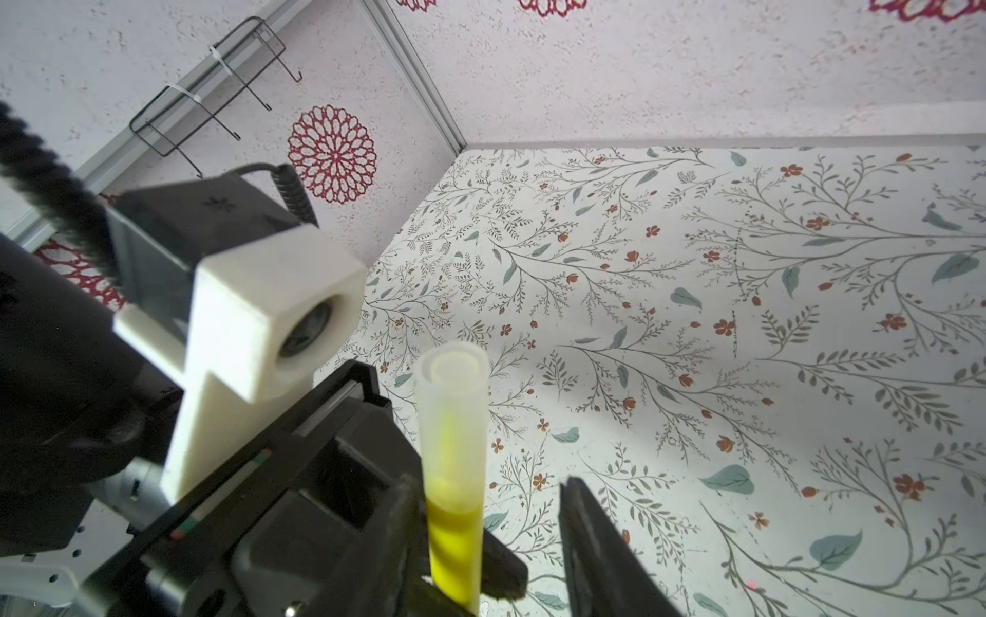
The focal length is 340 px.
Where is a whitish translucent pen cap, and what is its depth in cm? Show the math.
Position in the image: (467, 361)
Endpoints: (419, 426), (487, 426)
Apparent span = 487 - 419 = 68 px
Physical span ≈ 1.5 cm
Depth = focal length × physical span / apparent span = 340 × 1.5 / 68 = 7.5 cm
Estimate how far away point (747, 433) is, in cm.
27.6
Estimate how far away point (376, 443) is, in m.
0.12
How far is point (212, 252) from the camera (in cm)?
7.0
